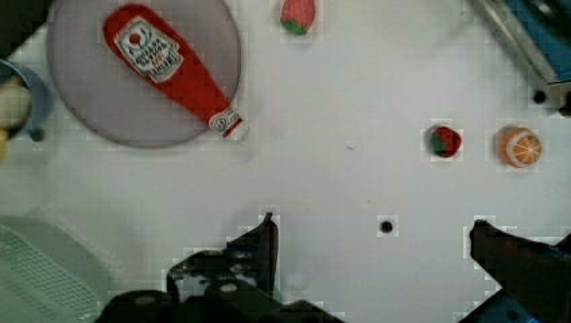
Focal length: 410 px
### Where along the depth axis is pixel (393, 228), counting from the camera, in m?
0.559 m

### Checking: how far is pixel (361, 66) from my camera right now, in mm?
542 mm

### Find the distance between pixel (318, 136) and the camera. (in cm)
57.4 cm

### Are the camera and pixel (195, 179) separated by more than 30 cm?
yes

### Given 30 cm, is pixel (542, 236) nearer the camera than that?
no

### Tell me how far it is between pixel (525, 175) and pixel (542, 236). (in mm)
82 mm

